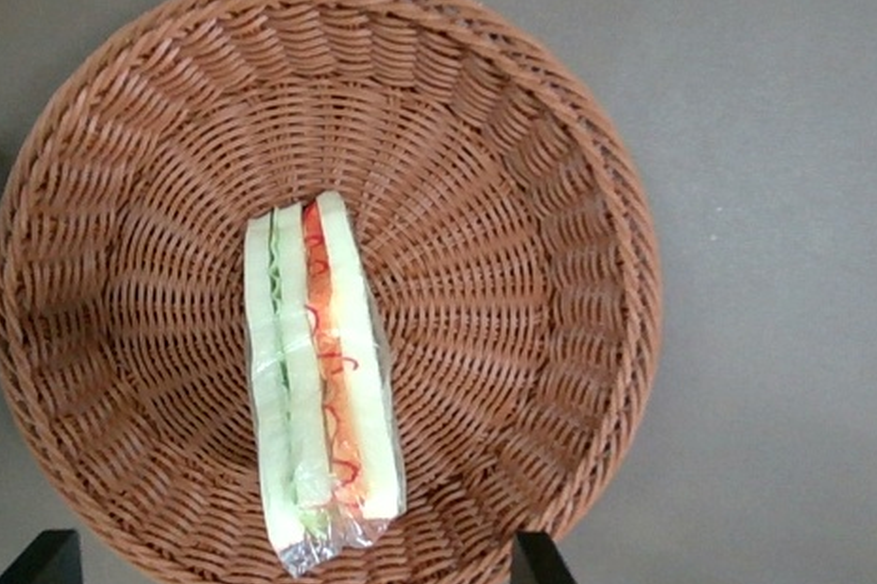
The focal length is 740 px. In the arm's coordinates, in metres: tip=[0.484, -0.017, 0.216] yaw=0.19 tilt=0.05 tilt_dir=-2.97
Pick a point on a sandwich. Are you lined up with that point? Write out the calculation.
Sandwich: pixel (320, 382)
Spot straight below the gripper: (336, 397)
Gap right in the image ≈ -0.006 m
Gap up in the image ≈ 0.003 m
Image right, in the arm's axes = (cos(yaw), sin(yaw)) = (cos(0.19), sin(0.19)) = (0.982, 0.189)
Image up, in the arm's axes = (-sin(yaw), cos(yaw)) = (-0.189, 0.982)
Move = gap right × image right + gap up × image up = -0.006 × (0.982, 0.189) + 0.003 × (-0.189, 0.982) = (-0.006, 0.002) m
Goal = tip + move = (0.484, -0.017) + (-0.006, 0.002) = (0.478, -0.015) m
Distance to move = √((-0.006)² + 0.002²) = 0.006 m
Lined up (within 0.02 m)? 0.006 < 0.02, so yes
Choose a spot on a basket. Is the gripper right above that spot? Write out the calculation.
Basket: pixel (541, 225)
Spot straight below the gripper: (336, 397)
Gap right in the image ≈ 0.093 m
Gap up in the image ≈ 0.059 m
Image right, in the arm's axes = (cos(yaw), sin(yaw)) = (cos(0.19), sin(0.19)) = (0.982, 0.189)
Image up, in the arm's axes = (-sin(yaw), cos(yaw)) = (-0.189, 0.982)
Move = gap right × image right + gap up × image up = 0.093 × (0.982, 0.189) + 0.059 × (-0.189, 0.982) = (0.080, 0.076) m
Goal = tip + move = (0.484, -0.017) + (0.080, 0.076) = (0.564, 0.059) m
Distance to move = √(0.080² + 0.076²) = 0.110 m
Lined up (within 0.02 m)? 0.110 ≥ 0.02, so no
